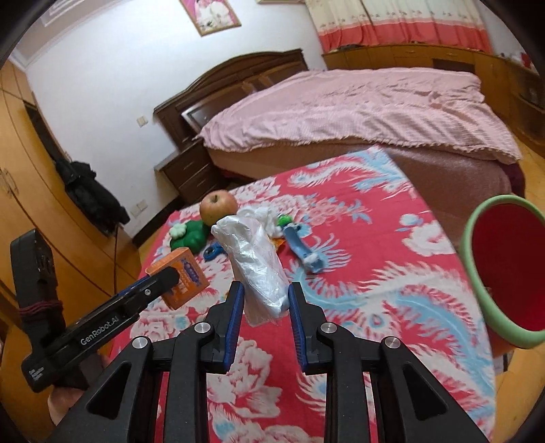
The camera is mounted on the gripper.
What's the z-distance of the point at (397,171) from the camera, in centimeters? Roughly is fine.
30 centimeters
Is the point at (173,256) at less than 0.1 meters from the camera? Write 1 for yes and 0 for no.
0
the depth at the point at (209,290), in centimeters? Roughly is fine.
30 centimeters
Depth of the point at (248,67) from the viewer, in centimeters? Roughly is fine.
179 centimeters
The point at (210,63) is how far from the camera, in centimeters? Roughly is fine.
159 centimeters
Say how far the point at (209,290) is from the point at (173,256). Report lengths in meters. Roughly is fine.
0.13 meters
